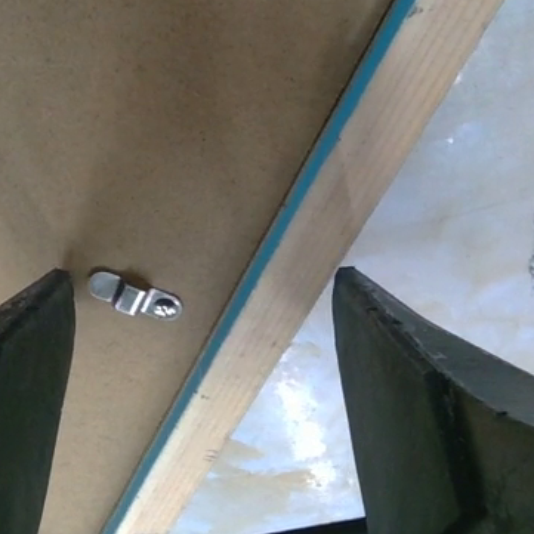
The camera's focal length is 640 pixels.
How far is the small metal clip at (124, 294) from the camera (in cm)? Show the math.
Actual span: about 2.4 cm
Opposite edges: (89, 282), (180, 315)
Span in the image = sqrt((180 - 89)^2 + (315 - 282)^2) = 97 px
Distance = focal length * actual span / span in the image = 640 * 2.4 / 97 = 15.8 cm
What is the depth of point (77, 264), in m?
0.157
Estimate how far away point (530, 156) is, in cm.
14.5
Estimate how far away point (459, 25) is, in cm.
12.5
